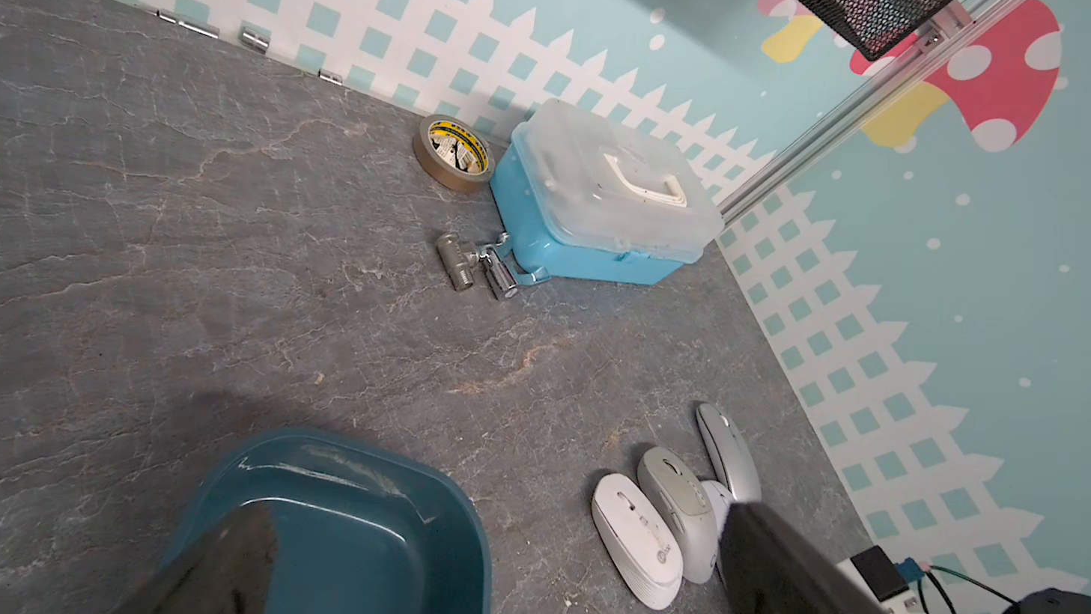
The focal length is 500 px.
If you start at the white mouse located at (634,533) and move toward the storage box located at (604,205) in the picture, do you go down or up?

up

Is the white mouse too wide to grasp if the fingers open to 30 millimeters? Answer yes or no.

yes

